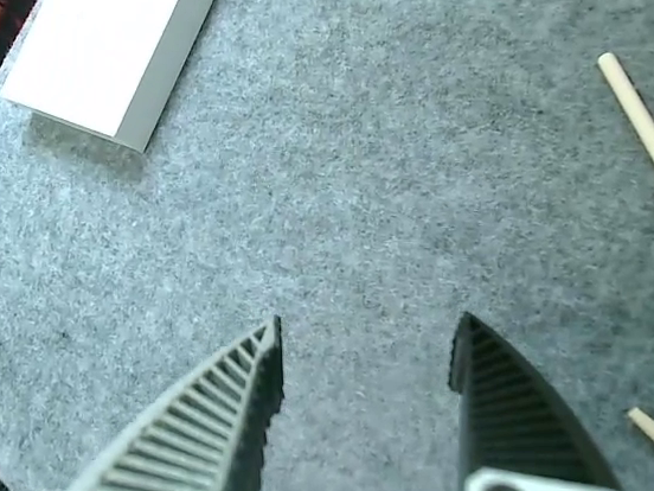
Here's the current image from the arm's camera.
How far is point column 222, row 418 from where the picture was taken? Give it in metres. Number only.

0.096

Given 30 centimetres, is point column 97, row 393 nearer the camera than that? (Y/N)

Y

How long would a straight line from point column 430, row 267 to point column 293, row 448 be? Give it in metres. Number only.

0.091

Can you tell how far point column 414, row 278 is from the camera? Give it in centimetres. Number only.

21.0

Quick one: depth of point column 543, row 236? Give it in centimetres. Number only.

19.6

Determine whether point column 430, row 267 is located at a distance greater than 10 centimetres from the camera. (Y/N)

Y

